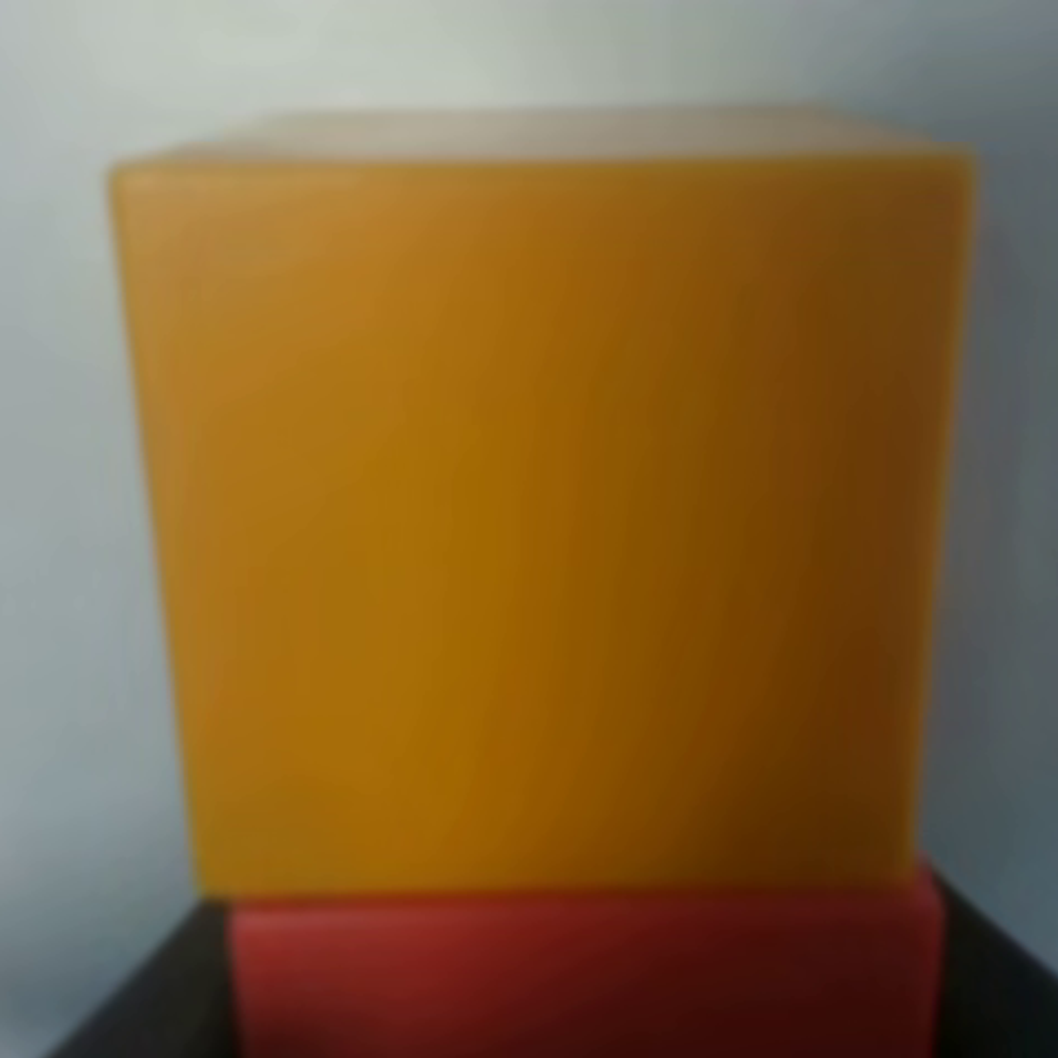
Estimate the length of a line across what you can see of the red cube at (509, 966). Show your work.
Actual span: about 4.7 cm
Edges: (233, 966), (937, 966)
Span in pixels = 937 - 233 = 704 px
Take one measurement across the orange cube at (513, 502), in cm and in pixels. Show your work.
Actual span: about 4.7 cm
Edges: (153, 509), (941, 494)
Span in pixels = sqrt((941 - 153)^2 + (509 - 494)^2) = 788 px
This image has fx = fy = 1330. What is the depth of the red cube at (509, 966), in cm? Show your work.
Distance = focal length * actual span / span in pixels = 1330 * 4.7 / 704 = 8.9 cm
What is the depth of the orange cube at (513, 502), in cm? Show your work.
Distance = focal length * actual span / span in pixels = 1330 * 4.7 / 788 = 7.9 cm
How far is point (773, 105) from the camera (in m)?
0.11
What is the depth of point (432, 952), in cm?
8.9
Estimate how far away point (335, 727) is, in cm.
8.5
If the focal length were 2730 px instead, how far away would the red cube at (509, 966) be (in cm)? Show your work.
Distance = focal length * actual span / span in pixels = 2730 * 4.7 / 704 = 18.2 cm
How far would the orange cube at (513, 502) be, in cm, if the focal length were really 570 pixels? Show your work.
Distance = focal length * actual span / span in pixels = 570 * 4.7 / 788 = 3.4 cm
